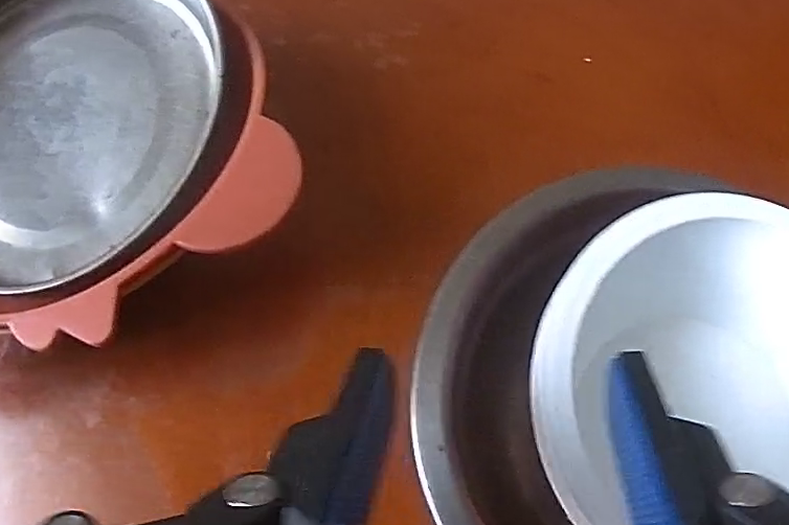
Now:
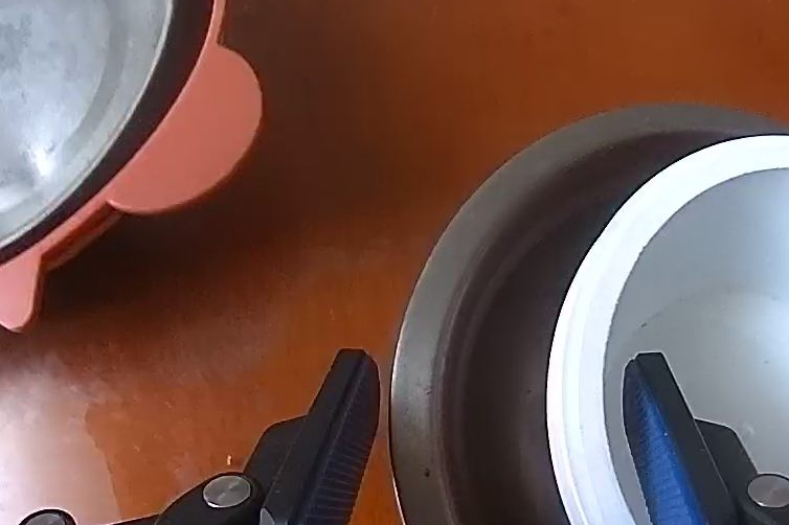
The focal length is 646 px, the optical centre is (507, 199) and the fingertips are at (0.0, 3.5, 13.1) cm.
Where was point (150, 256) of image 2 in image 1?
[192, 289]
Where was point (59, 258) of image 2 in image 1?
[130, 287]
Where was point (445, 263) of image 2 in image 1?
[455, 289]
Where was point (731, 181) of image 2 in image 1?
[676, 224]
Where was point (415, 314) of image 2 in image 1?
[427, 336]
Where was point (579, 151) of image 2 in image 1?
[556, 204]
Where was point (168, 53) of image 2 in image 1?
[220, 121]
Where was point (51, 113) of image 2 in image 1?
[108, 164]
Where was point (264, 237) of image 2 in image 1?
[291, 275]
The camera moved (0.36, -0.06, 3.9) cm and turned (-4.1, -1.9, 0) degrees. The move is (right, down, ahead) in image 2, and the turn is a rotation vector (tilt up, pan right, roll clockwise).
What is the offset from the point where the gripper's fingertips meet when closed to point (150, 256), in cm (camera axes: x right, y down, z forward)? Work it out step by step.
Same point in image 1: (192, 289)
Lens distortion: too large to triangulate
Estimated depth ≈ 15.9 cm
Right of the camera ≈ -9.9 cm
Down from the camera ≈ 1.6 cm
Offset = (right, down, depth) - fingertips = (-9.9, 1.6, 15.9) - (0.0, 3.5, 13.1) = (-9.9, -1.9, 2.8) cm
Is that point where the fingertips would close? no
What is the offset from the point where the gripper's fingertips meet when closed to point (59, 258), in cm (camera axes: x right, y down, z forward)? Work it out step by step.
Same point in image 1: (130, 287)
Lens distortion: too large to triangulate
Estimated depth ≈ 12.2 cm
Right of the camera ≈ -10.3 cm
Down from the camera ≈ 1.4 cm
Offset = (right, down, depth) - fingertips = (-10.3, 1.4, 12.2) - (0.0, 3.5, 13.1) = (-10.3, -2.1, -0.9) cm
Is that point where the fingertips would close? no
